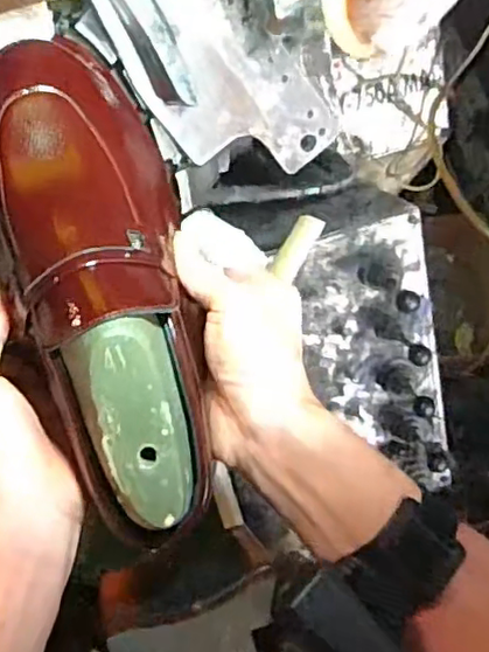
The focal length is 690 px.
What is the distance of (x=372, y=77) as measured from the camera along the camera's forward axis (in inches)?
36.04

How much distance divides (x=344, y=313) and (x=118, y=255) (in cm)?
45.0

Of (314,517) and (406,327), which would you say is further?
(406,327)

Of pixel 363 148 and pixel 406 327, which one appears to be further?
pixel 363 148

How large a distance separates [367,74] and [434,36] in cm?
9.6

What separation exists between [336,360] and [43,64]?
511 mm

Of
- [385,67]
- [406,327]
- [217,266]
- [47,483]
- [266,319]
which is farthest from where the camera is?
[385,67]

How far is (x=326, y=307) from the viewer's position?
75.4cm

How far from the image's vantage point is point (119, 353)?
1.038ft

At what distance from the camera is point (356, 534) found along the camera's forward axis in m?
0.370

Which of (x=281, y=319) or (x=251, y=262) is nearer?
(x=281, y=319)

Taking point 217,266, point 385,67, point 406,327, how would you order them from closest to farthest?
point 217,266
point 406,327
point 385,67

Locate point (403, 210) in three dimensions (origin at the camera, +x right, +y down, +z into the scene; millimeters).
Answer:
(161, -124, 747)

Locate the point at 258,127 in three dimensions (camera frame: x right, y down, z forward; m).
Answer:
(0.008, -0.124, 0.422)

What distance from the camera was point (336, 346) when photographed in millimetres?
776

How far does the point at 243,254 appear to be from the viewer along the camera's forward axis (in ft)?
1.464

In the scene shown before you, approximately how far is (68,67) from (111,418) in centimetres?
19.7

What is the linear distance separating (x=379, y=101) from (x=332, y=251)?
12.58 inches

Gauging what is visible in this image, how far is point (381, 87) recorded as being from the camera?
928 mm

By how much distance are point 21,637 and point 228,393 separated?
0.155 metres

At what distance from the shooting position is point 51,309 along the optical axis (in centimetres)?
33.1

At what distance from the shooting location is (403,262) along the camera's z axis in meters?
0.763

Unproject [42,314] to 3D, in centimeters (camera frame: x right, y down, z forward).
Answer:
(-10.0, -0.6, 33.1)
